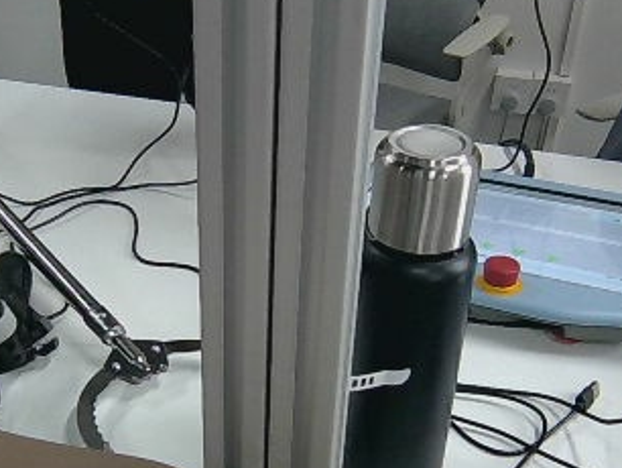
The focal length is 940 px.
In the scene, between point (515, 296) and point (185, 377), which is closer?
point (185, 377)

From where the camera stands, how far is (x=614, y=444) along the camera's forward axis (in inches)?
26.68

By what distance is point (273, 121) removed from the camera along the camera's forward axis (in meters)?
0.340

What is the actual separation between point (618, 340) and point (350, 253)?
0.478 m

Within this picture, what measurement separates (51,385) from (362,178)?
0.431 m

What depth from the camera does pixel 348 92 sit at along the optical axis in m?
0.328

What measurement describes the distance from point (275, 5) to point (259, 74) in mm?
24

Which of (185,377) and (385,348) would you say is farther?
(185,377)

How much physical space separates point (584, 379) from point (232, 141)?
1.591ft

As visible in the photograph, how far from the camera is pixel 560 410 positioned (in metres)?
0.707

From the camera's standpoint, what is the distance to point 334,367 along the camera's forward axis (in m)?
0.390

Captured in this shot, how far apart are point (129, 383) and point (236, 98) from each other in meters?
0.413

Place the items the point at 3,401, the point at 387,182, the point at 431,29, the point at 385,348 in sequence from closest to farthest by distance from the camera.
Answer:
the point at 387,182, the point at 385,348, the point at 3,401, the point at 431,29

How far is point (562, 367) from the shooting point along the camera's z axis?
753mm

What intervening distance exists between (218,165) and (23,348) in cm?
37.4

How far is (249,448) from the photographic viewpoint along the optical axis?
1.384 feet

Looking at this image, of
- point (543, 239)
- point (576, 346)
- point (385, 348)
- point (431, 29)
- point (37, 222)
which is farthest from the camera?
point (431, 29)

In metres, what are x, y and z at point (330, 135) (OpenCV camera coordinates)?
(0.006, -0.034, 0.337)

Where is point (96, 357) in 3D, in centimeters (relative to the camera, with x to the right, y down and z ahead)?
(-17.0, 9.7, 73.1)

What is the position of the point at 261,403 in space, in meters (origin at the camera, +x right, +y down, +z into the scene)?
(-0.022, 0.074, 0.408)

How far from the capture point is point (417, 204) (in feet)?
1.702

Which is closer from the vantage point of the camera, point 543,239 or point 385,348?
point 385,348

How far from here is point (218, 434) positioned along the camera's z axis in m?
0.423
